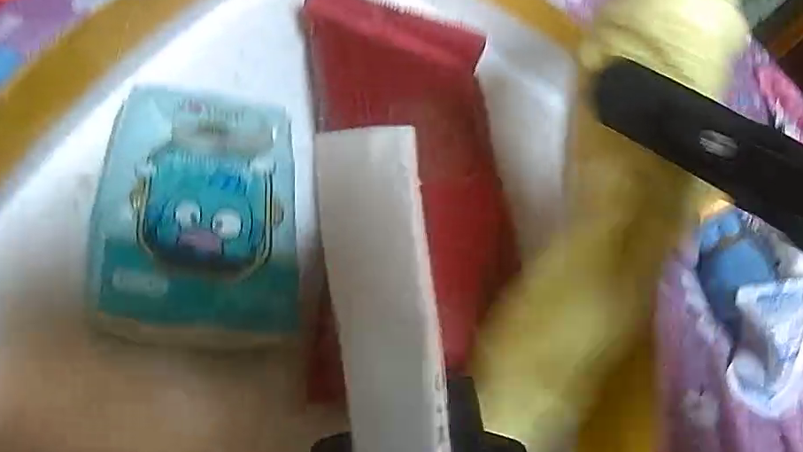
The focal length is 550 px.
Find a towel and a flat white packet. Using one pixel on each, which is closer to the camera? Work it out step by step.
Towel: pixel (606, 241), depth ≈ 14.0 cm
Flat white packet: pixel (384, 274), depth ≈ 8.4 cm
Compare the depths: 8.4 < 14.0
Answer: flat white packet
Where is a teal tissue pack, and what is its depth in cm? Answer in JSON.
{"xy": [195, 213], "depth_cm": 14.0}
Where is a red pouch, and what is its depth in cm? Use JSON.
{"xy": [403, 98], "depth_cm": 20.0}
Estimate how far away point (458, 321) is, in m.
0.162
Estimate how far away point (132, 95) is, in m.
0.147
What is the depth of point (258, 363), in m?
0.143
